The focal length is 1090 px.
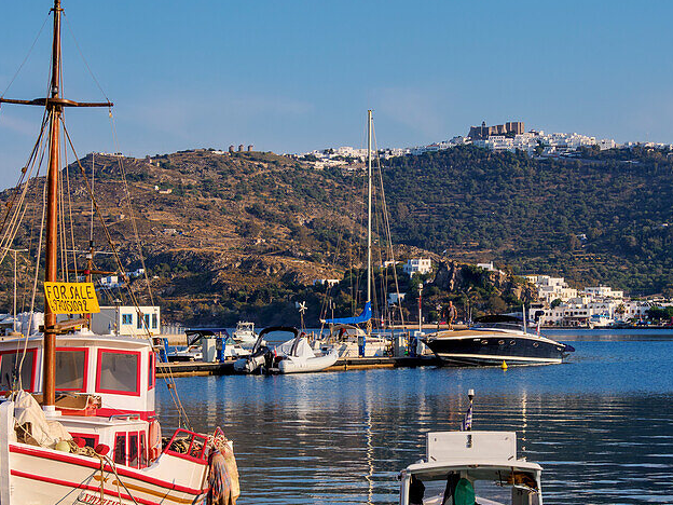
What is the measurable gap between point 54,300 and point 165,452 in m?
3.79

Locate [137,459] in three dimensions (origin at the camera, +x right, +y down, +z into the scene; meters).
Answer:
(-4.13, 4.30, 22.86)

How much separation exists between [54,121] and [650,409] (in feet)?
134

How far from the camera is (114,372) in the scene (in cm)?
2432

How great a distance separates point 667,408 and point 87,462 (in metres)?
43.6

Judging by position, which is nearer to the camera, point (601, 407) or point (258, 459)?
point (258, 459)

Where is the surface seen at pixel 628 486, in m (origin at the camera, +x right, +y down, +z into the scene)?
(8.62, 6.90, 31.68)

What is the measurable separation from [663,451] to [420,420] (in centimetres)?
1500

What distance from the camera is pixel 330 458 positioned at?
3879cm

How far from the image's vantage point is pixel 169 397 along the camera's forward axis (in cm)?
6750

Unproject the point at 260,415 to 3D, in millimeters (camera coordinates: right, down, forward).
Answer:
(-3873, 8355, 55876)

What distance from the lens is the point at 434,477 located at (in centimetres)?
2003

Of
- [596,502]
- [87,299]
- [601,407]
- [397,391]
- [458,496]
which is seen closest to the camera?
[458,496]

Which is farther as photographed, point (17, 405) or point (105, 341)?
point (105, 341)

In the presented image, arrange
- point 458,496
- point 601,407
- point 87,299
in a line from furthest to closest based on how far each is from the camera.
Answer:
point 601,407, point 87,299, point 458,496

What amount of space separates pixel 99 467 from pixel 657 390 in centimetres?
5645

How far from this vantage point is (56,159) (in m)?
24.3

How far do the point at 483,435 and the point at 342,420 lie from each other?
3392 cm

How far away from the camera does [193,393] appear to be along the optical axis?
7270 cm

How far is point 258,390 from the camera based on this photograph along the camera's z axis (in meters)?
75.9

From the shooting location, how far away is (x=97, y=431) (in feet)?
71.6

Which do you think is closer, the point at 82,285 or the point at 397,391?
the point at 82,285

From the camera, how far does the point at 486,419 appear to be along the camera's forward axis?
52448 mm
